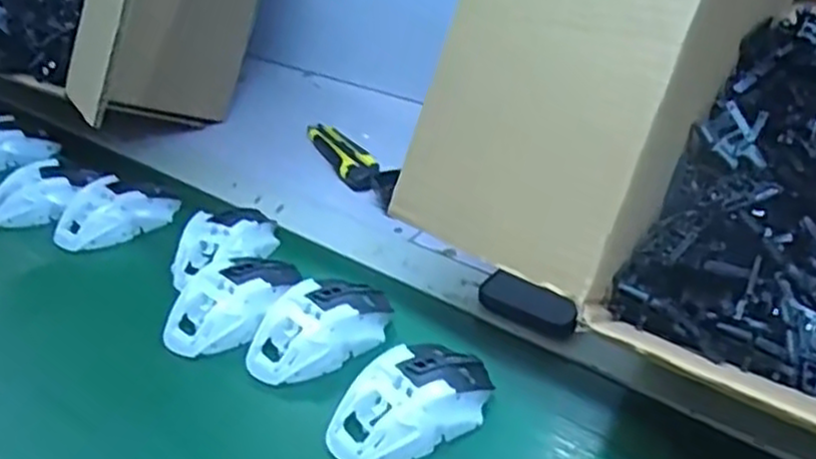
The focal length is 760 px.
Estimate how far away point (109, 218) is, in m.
0.68
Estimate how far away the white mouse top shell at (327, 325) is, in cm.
55.9
